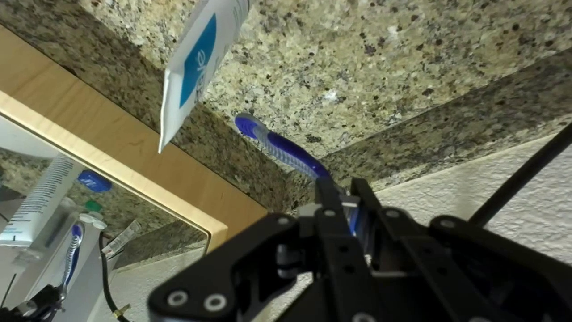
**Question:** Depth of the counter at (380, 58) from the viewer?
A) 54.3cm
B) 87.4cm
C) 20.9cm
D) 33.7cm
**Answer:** D

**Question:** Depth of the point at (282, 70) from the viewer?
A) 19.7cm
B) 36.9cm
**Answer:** B

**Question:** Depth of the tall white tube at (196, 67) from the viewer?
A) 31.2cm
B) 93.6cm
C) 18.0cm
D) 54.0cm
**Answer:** C

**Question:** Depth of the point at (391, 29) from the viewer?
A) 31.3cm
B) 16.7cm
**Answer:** A

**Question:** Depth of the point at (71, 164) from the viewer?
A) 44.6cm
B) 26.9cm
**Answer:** A

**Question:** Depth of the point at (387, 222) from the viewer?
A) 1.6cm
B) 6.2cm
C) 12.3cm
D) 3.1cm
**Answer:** C

